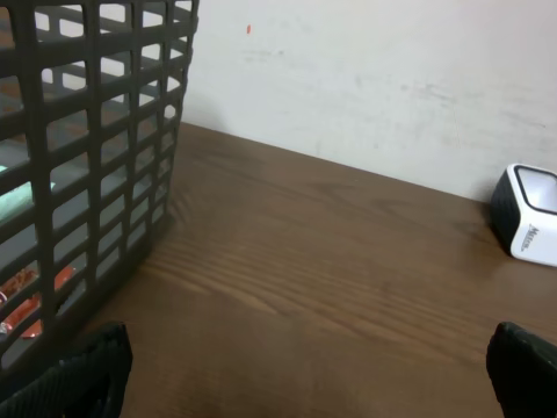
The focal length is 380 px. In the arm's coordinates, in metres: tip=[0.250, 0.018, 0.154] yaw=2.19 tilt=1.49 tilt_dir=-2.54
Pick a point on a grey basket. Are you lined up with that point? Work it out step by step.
Grey basket: at (44, 132)
Where the gripper would land if lowered straight down: below the image
Gap right in the image ≈ -0.112 m
Gap up in the image ≈ 0.085 m
Image right, in the arm's axes = (cos(yaw), sin(yaw)) = (cos(2.19), sin(2.19)) = (-0.580, 0.814)
Image up, in the arm's axes = (-sin(yaw), cos(yaw)) = (-0.814, -0.580)
Move = gap right · image right + gap up · image up = -0.112 · (-0.580, 0.814) + 0.085 · (-0.814, -0.580) = (-0.004, -0.140) m
Target = tip + move = (0.250, 0.018) + (-0.004, -0.140) = (0.246, -0.122) m
Distance to move = √((-0.004)² + (-0.140)²) = 0.140 m
Lined up (within 0.02 m)? 0.140 ≥ 0.02, so no
